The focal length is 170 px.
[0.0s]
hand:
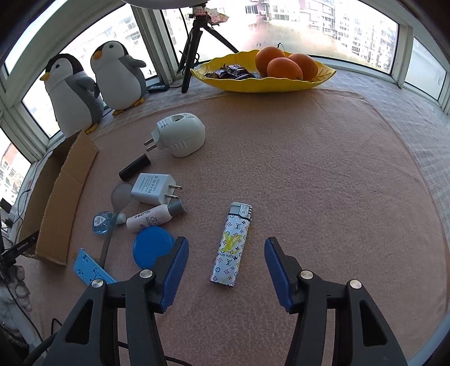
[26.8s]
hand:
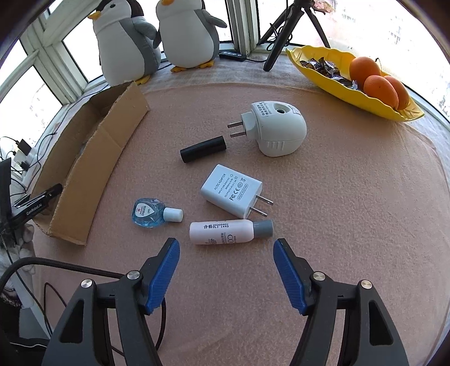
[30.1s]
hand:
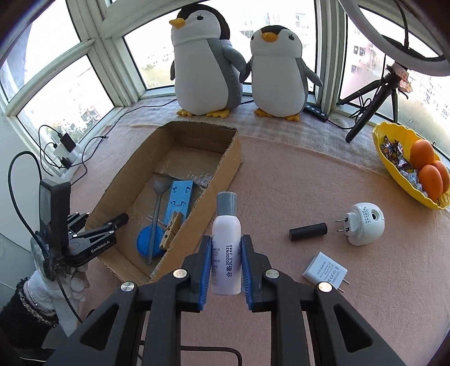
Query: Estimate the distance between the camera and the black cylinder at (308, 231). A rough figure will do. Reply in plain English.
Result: Maybe 20 centimeters.
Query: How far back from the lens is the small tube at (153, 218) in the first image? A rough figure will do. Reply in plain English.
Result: Depth: 17 centimeters.
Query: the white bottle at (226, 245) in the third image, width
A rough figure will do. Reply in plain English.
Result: Close to 2 centimeters.
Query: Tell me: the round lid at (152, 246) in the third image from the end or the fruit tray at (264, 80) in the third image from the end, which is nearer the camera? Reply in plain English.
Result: The round lid is closer to the camera.
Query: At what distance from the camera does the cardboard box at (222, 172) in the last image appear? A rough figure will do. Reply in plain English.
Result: It's about 23 centimeters away.
